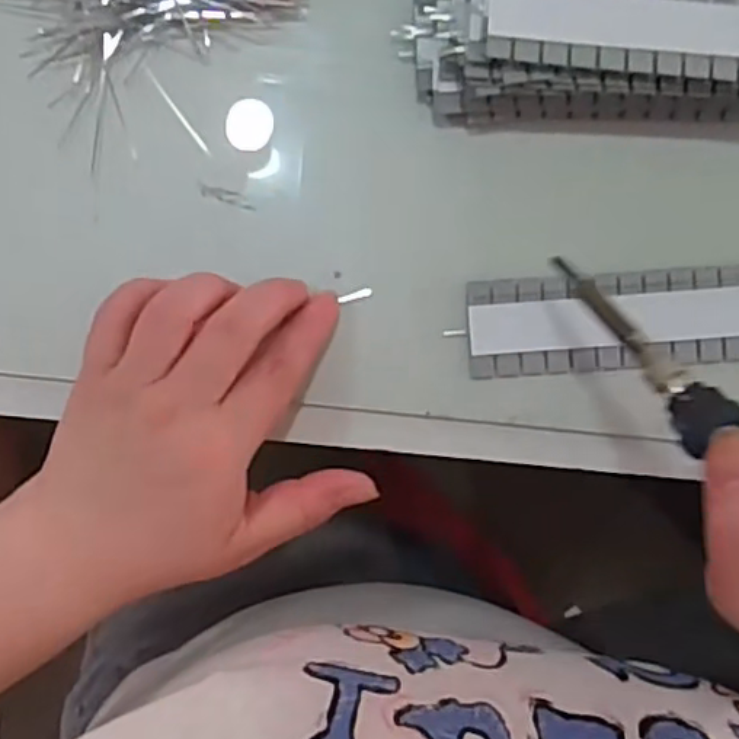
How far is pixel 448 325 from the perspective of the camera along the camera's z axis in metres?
0.357

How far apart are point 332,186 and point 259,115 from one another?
0.042m

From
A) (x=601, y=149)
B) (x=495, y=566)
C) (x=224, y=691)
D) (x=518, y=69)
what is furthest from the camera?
(x=495, y=566)

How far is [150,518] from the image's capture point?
30.8cm

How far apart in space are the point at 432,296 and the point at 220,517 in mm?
128

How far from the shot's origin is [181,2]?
0.343 metres

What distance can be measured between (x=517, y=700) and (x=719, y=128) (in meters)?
0.249

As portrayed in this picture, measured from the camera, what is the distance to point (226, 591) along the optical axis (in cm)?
49.6

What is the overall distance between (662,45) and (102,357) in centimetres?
24.0

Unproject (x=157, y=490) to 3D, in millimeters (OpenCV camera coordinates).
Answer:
(-80, 45, 306)

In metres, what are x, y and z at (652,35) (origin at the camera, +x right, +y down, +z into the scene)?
(0.105, -0.125, 0.326)

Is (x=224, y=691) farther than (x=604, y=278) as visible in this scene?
No

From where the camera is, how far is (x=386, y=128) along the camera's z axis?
0.353 m

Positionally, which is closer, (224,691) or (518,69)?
(224,691)

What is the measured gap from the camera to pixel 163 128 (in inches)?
13.59

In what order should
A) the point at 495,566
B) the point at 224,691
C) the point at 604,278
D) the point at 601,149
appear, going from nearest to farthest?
the point at 224,691 < the point at 604,278 < the point at 601,149 < the point at 495,566

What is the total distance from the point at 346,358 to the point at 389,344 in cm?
1.9

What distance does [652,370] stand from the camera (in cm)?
29.6

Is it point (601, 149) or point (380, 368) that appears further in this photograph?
point (601, 149)

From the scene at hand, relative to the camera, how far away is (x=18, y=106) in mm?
337

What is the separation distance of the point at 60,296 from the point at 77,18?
114 mm

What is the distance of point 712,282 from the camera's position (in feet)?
1.185

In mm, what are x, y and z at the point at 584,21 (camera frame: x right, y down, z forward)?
(79, -130, 323)
